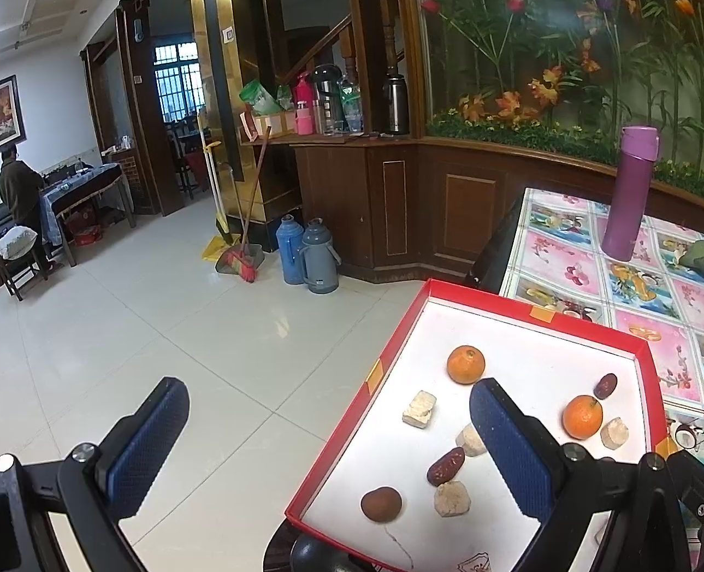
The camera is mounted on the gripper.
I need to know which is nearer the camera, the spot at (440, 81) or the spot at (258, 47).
The spot at (440, 81)
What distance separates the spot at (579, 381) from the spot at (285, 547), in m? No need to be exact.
0.3 m
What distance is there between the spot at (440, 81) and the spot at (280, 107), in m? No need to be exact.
0.9 m
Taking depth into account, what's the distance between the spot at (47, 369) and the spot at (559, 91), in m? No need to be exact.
2.9 m
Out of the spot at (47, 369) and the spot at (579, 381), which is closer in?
The spot at (579, 381)
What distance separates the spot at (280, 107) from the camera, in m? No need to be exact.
1.7 m
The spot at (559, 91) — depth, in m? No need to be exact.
1.0 m
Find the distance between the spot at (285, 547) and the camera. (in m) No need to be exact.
0.2 m
